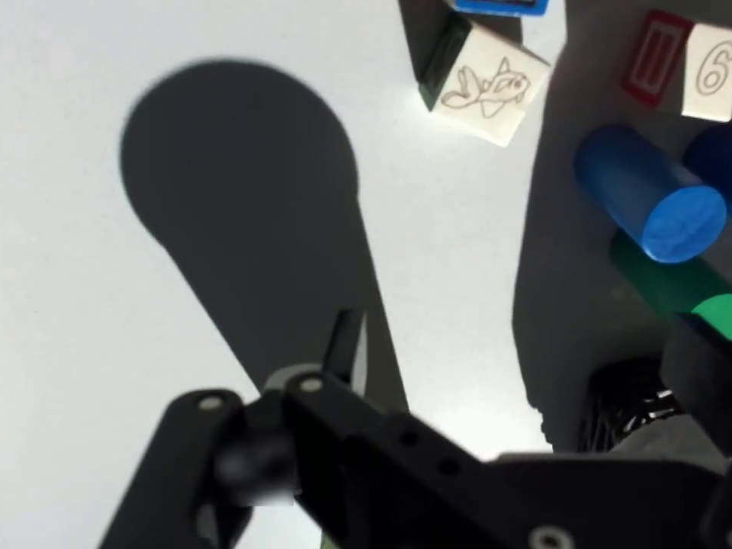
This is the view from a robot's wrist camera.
Give me the depth of the fish drawing seen at (493, 88).

17.8 cm

Of the green cylinder seen at (672, 282) and the blue block seen at (646, 191), which is a longer way from the camera?

The green cylinder

Of the two, point (194, 367) and point (419, 201), which is closest to the camera?

Point (419, 201)

At what distance from the camera does point (204, 249) appear?

23.8 cm

What is the depth value of point (467, 463)?

8.4 cm

Which is further into the scene, point (56, 63) or point (301, 277)?

Point (301, 277)

I'd like the distance from the camera to point (652, 97).

18.9 cm

How far would I have to move to get from the fish drawing seen at (493, 88) to the green cylinder seen at (672, 282) in a straight line?

10.6 cm

